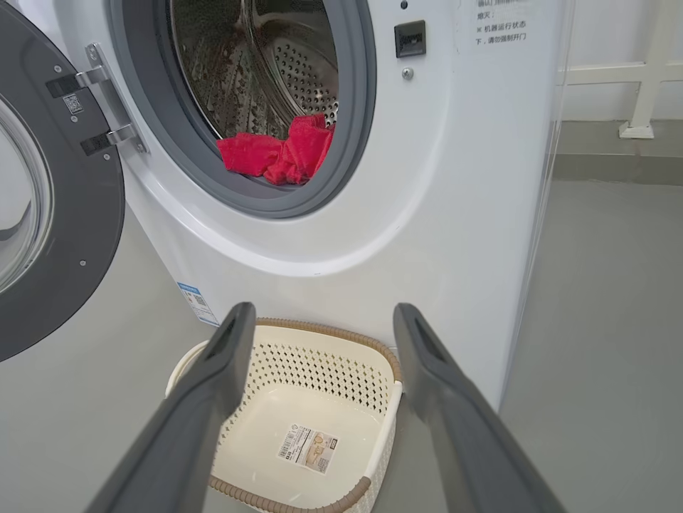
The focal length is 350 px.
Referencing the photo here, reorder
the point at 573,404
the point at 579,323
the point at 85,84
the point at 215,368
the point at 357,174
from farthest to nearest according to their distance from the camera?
the point at 579,323 > the point at 573,404 > the point at 85,84 > the point at 357,174 > the point at 215,368

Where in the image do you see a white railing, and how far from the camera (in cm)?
(640, 70), 95.5 cm

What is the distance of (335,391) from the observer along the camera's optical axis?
0.57 meters

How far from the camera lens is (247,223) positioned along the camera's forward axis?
19.90 inches

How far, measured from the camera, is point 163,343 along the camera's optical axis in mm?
775

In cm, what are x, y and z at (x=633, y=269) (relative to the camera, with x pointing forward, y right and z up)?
(71.5, 57.0, -2.7)

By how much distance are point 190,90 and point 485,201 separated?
1.505ft

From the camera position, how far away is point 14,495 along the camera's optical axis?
0.51 m

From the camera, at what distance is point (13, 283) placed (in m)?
0.41

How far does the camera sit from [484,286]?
0.35 meters

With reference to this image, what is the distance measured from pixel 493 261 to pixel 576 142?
0.94m

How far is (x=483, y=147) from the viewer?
280 millimetres

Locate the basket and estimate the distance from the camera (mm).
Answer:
[356, 343], 494 mm

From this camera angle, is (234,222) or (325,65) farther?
(325,65)

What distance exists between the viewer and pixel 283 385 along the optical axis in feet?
1.99

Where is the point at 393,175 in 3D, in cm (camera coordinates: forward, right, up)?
(34.9, 4.8, 7.7)

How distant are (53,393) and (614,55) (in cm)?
162.3

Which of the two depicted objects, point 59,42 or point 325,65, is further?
point 325,65

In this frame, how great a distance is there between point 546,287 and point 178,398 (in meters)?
0.78
